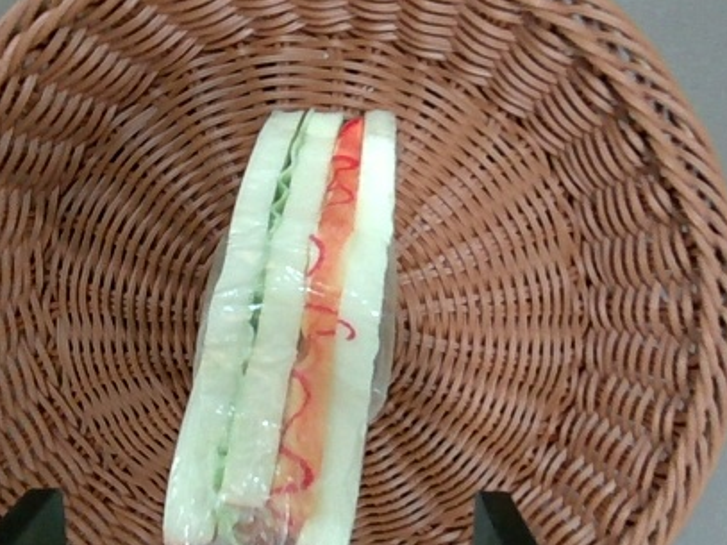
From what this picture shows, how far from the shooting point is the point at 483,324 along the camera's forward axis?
0.277 meters

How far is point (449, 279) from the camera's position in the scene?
0.899 ft

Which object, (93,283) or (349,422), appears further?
(93,283)

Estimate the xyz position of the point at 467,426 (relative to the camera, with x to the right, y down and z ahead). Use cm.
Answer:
(4.2, 6.3, 28.7)

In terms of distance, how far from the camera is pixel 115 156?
267 mm

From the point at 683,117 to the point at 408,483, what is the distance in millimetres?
175

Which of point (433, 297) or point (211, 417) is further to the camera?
point (433, 297)

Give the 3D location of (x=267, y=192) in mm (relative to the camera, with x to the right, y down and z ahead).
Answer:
(-31, -26, 220)

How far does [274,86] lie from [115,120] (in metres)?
0.063

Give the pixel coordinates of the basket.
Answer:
(18,199)

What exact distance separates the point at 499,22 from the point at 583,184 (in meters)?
0.069

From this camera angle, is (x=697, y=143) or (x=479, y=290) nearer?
(x=697, y=143)

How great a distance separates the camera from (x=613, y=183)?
0.250 meters

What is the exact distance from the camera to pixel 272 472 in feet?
0.571

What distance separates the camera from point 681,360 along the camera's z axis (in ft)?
0.804

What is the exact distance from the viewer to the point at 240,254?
0.683ft

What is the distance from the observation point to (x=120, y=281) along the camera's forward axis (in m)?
0.273
